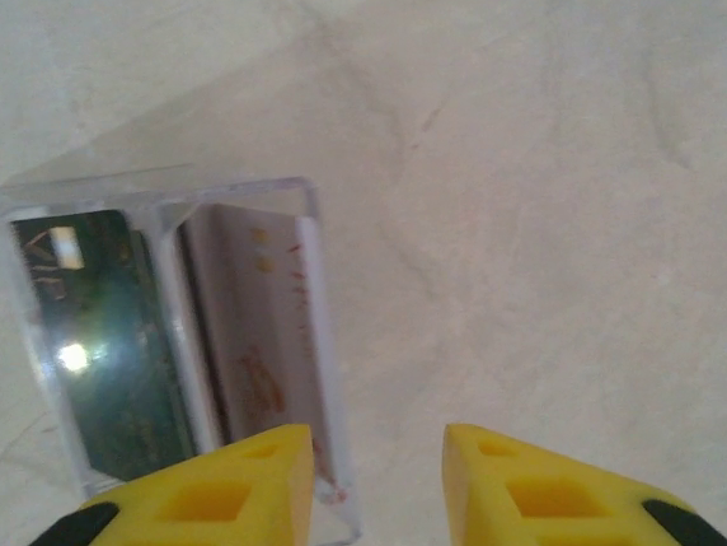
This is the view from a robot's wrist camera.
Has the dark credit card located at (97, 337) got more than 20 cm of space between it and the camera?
No
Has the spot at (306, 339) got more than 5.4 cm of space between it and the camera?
Yes
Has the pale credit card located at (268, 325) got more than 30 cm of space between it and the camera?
No
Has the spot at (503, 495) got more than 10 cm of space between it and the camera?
No
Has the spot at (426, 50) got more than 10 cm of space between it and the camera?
Yes
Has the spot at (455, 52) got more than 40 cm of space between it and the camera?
No
